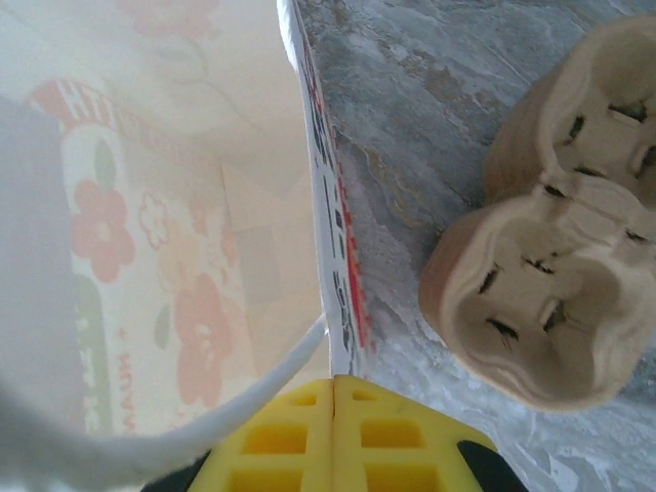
further back: the surface at <173, 222> or the surface at <485, 131>: the surface at <485, 131>
range to the surface at <214, 296>: 31.9 centimetres
the surface at <593, 472> observed depth: 34.2 centimetres
the surface at <464, 208> depth from viewpoint: 35.7 centimetres
the surface at <544, 17> observed depth: 36.0 centimetres
distance between the surface at <593, 472> and the surface at <544, 17>: 40.4 centimetres
camera-to-surface at <536, 316> distance: 25.3 centimetres
